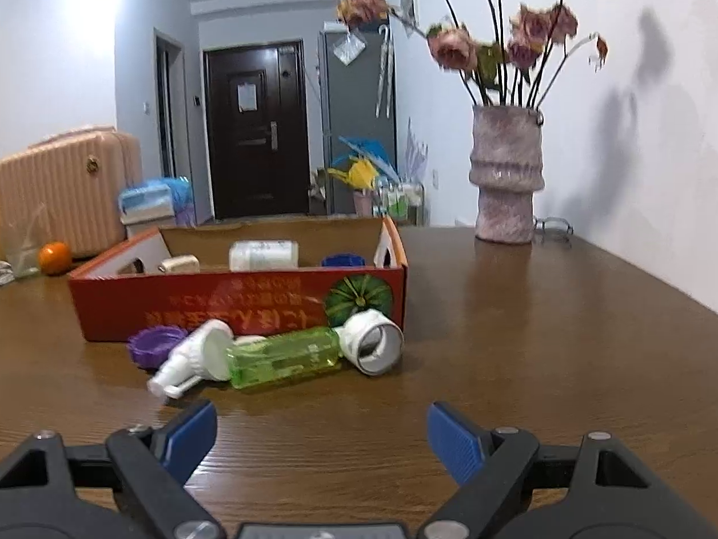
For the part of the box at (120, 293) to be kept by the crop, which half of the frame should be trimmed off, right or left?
right
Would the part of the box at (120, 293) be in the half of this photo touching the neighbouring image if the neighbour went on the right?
no
